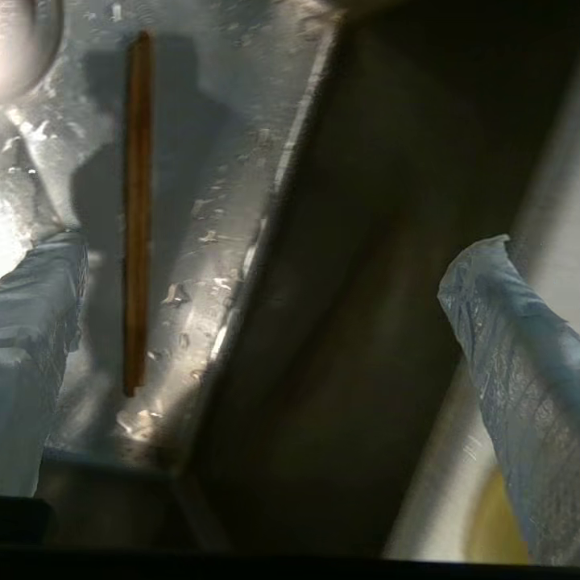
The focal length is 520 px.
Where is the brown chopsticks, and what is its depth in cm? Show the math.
Pixel: (138, 209)
Opposite edges: (134, 394), (141, 32)
Span in pixels = √((141 - 134)² + (394 - 32)²) = 362 px
Actual span ≈ 24.8 cm
Distance from the camera = focal length · actual span / span in pixels = 520 · 24.8 / 362 = 35.6 cm
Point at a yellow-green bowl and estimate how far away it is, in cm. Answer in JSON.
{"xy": [488, 524], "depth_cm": 21.3}
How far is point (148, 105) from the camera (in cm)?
34.8
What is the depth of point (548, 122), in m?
0.21
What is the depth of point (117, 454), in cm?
38.6
